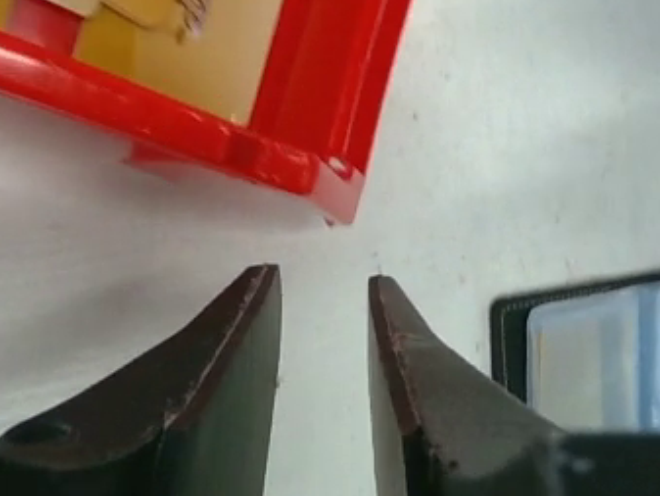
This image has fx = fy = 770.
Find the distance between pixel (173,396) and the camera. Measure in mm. 87 mm
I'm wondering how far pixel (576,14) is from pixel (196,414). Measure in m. 0.266 m
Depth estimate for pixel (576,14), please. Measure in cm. 29.8 cm
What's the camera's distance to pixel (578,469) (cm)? 3.3 cm
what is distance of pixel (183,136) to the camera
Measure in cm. 14.8 cm
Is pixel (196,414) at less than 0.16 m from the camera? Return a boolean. true
